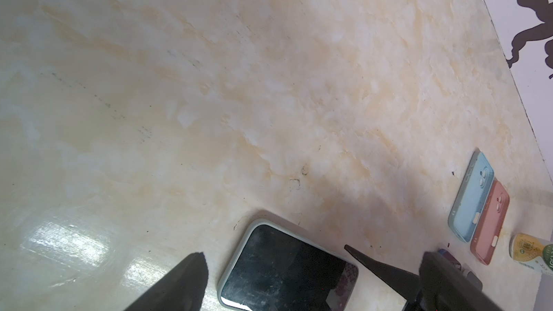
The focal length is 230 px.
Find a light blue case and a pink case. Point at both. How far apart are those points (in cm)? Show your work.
Light blue case: at (479, 174), depth: about 44.3 cm
Pink case: at (491, 222), depth: about 47.3 cm
Gap across the image: about 10.6 cm
Depth gap = 47.3 - 44.3 = 3.0 cm
Straight-line distance = sqrt(gap across the image^2 + depth gap^2) = sqrt(10.6^2 + 3.0^2) = 11.0 cm
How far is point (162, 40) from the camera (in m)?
0.180
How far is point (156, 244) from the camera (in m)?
0.181
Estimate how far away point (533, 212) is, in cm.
60.7
